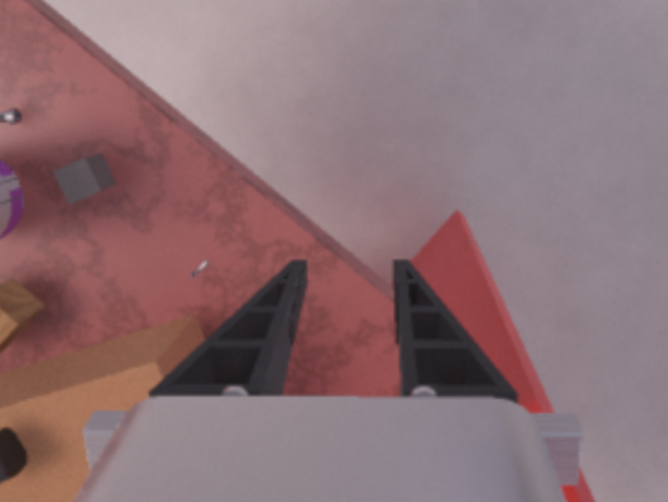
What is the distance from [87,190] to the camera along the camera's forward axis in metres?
0.460

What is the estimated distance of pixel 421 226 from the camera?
1.161m

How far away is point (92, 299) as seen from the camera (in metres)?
0.517

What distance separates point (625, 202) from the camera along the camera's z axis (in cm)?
110.6

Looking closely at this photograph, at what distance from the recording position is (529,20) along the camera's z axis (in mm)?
1022

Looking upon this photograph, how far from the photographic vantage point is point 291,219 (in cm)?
48.0

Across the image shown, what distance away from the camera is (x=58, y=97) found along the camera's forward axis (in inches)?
18.44

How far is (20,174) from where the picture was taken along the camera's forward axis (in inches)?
19.33

